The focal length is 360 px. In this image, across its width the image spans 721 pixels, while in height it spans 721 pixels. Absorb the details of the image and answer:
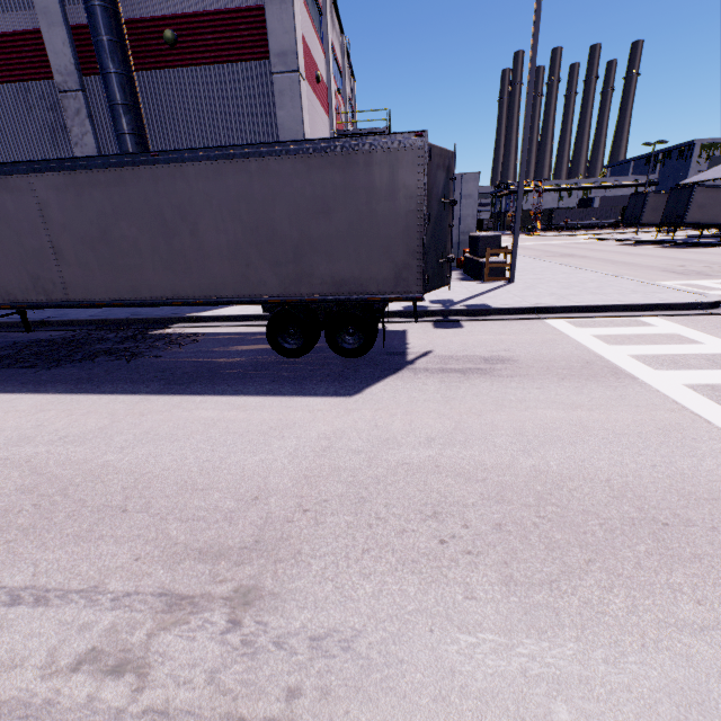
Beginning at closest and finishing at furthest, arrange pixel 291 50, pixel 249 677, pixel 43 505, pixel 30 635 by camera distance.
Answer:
pixel 249 677 → pixel 30 635 → pixel 43 505 → pixel 291 50

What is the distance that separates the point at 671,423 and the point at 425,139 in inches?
219

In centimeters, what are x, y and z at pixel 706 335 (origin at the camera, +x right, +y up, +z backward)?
(762, 56, -793)

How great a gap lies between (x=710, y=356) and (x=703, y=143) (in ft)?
319

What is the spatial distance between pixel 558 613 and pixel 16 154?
2138 cm

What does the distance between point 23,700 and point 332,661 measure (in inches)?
72.1

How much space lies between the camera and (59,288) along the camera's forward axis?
306 inches

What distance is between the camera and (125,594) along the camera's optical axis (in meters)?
2.74

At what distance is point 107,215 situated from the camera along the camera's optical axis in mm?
7102

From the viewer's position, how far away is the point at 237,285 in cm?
729

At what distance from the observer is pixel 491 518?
10.8ft

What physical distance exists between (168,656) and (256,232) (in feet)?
20.8

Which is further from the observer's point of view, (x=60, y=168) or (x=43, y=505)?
(x=60, y=168)

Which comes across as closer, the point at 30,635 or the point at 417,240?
the point at 30,635

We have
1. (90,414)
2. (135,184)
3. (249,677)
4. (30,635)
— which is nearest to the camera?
(249,677)

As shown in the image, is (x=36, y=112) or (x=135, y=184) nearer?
(x=135, y=184)

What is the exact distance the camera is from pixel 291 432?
4863mm

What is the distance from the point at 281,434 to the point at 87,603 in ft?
8.15

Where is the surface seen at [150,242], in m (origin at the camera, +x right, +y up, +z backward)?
(-4.19, 2.35, -7.19)

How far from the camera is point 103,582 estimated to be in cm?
284

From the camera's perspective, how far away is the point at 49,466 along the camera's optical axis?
4352mm

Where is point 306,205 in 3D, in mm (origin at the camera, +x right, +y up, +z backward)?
(-981, 2840, -6609)

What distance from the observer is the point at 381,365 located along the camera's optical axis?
706 centimetres
